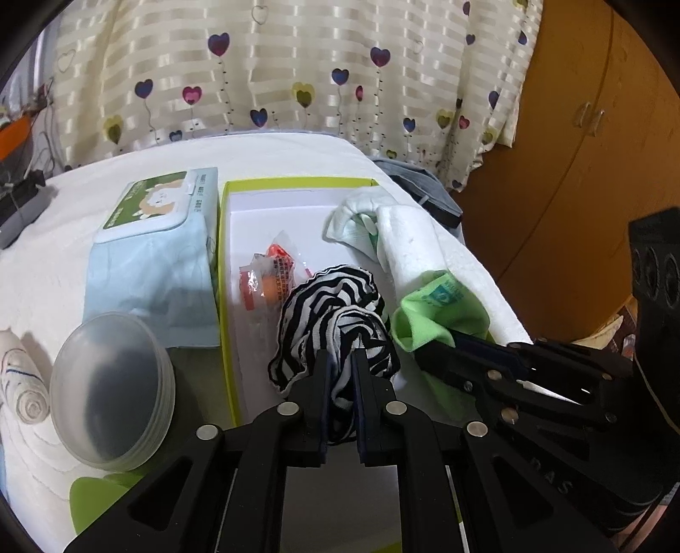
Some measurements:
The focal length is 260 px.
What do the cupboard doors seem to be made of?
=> Brown wood
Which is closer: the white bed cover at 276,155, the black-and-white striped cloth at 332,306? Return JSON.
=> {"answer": "black-and-white striped cloth"}
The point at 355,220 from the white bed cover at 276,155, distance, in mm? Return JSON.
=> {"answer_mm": 227}
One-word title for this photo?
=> Tidying
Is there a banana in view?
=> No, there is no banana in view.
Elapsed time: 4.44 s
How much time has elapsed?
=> 4.44 s
